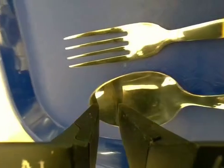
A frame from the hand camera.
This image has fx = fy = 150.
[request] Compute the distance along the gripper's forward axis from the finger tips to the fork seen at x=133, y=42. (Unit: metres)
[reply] 0.016 m or so.
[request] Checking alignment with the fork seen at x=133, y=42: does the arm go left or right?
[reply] Right, that's it.
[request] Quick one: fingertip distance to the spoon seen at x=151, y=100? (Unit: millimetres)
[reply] Roughly 30 mm.
